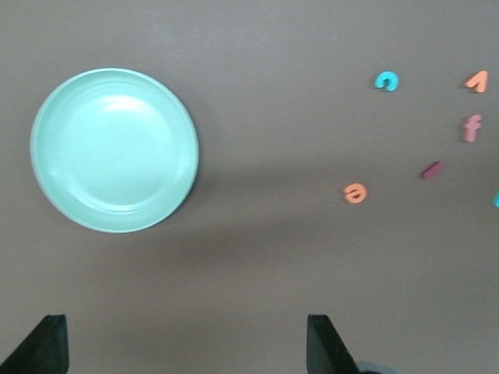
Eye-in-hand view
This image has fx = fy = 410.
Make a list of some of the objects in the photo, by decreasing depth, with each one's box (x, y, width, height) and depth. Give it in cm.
- orange plastic letter: [344, 183, 23, 21], 51.4 cm
- mint green plate: [30, 68, 169, 165], 50.2 cm
- blue plastic letter: [374, 71, 25, 21], 48.7 cm
- orange plastic letter: [464, 70, 25, 23], 48.4 cm

